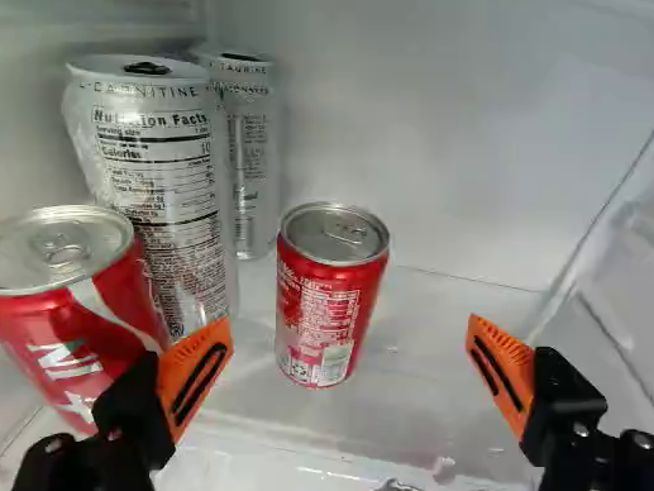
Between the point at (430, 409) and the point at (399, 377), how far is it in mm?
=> around 51 millimeters
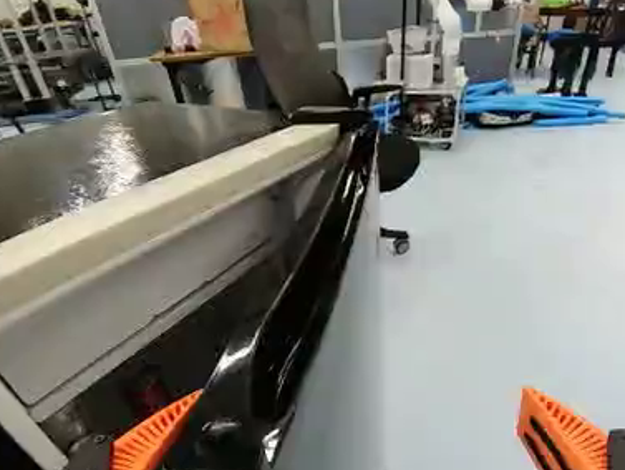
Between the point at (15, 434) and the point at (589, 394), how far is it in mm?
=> around 1246 millimeters
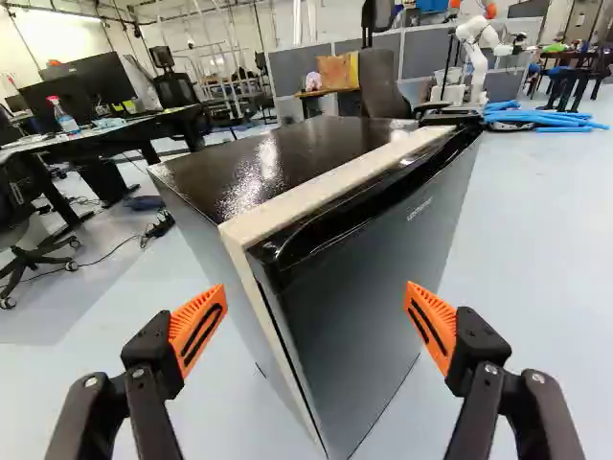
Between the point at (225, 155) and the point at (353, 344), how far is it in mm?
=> around 381 millimeters
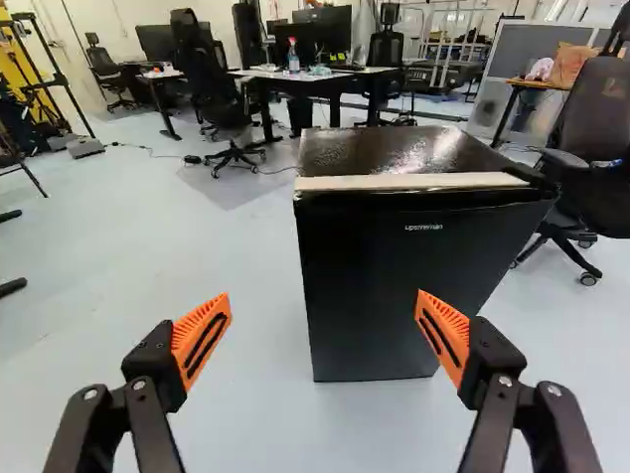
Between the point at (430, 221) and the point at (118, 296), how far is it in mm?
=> around 1563 millimeters
